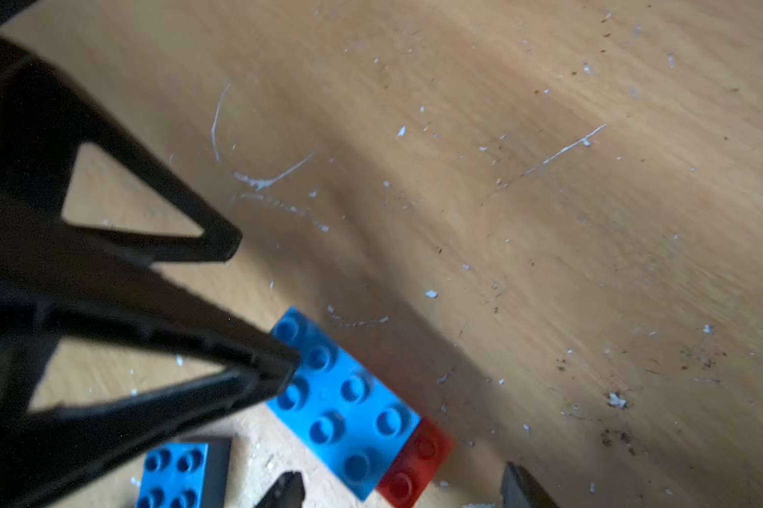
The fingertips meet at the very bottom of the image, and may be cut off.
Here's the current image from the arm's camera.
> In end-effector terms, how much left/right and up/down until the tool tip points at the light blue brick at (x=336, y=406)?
Left: 1.9 cm, up: 0.7 cm.
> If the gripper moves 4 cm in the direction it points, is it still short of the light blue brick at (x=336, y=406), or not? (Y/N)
N.
